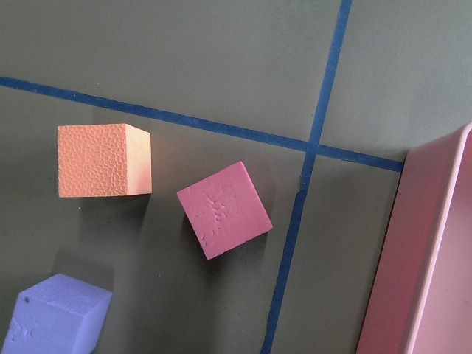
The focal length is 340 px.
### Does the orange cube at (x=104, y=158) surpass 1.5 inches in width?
yes

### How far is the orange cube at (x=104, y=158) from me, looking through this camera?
roughly 28.2 centimetres

